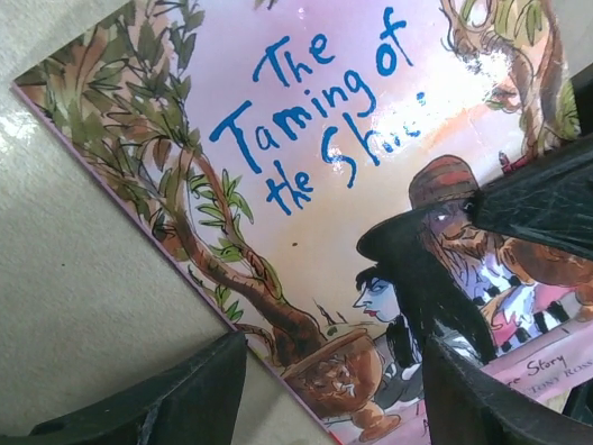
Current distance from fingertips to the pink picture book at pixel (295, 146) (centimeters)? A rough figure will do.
Close to 7 cm.
